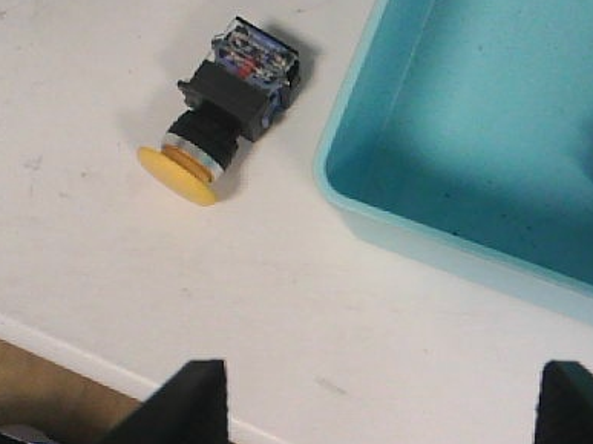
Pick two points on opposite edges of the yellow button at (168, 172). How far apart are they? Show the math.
Real span ≈ 3.7 cm
Edge pixels: (138, 151), (213, 203)
Span in pixels = √((213 − 138)² + (203 − 151)²) = 91 px
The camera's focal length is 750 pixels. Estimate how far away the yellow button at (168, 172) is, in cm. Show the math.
Depth = focal length × real span ÷ span in pixels = 750 × 3.7 ÷ 91 = 30.5 cm
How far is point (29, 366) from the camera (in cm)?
106.0
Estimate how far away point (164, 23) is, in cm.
35.4
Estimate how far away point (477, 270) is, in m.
0.293
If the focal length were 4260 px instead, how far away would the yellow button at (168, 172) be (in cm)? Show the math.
Depth = focal length × real span ÷ span in pixels = 4260 × 3.7 ÷ 91 = 173.2 cm
